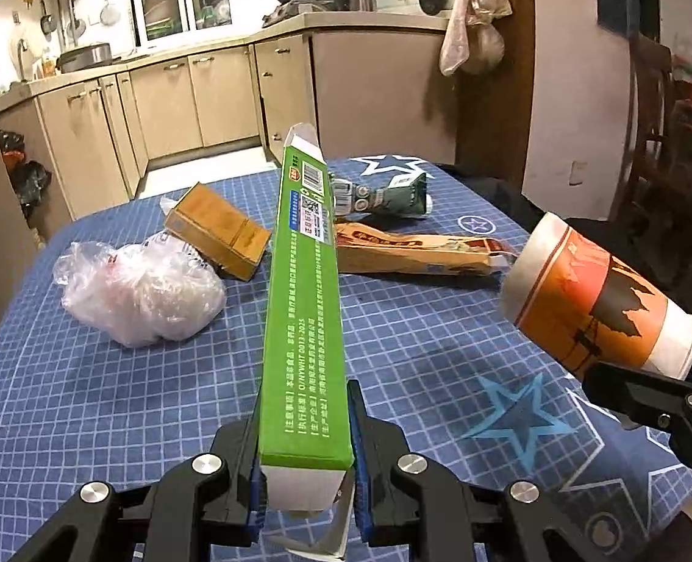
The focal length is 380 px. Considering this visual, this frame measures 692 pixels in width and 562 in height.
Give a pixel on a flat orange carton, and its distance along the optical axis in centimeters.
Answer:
(419, 254), 28.9 centimeters

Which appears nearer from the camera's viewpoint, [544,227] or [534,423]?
[544,227]

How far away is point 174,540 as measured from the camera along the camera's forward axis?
0.168 ft

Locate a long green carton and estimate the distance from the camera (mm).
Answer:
(306,306), 112 mm

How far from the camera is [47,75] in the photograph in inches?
56.94

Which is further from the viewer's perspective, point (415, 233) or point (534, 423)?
point (415, 233)

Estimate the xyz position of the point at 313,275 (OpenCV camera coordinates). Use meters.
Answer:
(-0.010, -0.002, 0.122)

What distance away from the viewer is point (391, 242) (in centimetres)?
32.8

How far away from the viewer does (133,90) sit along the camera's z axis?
1.94 meters

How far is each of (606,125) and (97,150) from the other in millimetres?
1993

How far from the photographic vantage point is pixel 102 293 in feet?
0.74

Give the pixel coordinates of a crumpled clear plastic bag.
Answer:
(144, 294)

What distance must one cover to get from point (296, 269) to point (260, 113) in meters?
2.22

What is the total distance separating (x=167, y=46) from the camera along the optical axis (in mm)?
2172

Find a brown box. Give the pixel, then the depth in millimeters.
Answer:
(221,233), 303 millimeters

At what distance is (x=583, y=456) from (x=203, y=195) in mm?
355

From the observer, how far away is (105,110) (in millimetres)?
1371

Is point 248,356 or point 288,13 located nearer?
point 248,356

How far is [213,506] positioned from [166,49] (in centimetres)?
301.8

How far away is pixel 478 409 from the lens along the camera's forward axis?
212mm

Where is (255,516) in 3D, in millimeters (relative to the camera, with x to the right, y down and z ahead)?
(-18, 50, 66)

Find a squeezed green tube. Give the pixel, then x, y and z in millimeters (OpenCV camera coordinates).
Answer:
(382,196), at (34, -76, 331)
